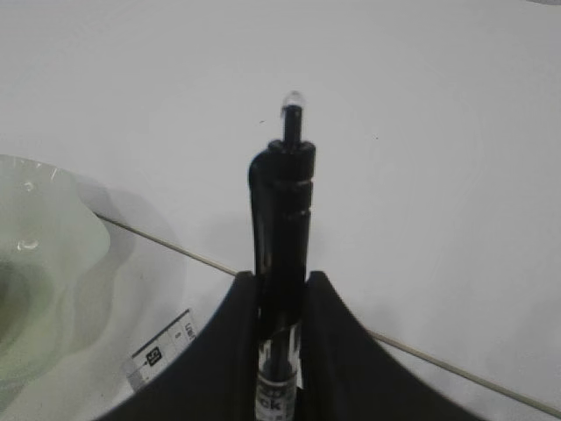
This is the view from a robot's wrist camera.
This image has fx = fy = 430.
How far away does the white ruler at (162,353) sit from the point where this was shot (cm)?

It's roughly 14.7 cm from the lens.

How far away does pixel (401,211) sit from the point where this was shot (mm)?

It's 363 mm away.

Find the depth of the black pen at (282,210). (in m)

The camera is 0.101 m from the black pen at (282,210).

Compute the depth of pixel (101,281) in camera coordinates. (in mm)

Approximately 319 mm.

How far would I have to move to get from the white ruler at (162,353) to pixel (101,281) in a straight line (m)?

~0.196 m

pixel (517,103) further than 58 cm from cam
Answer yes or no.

No.

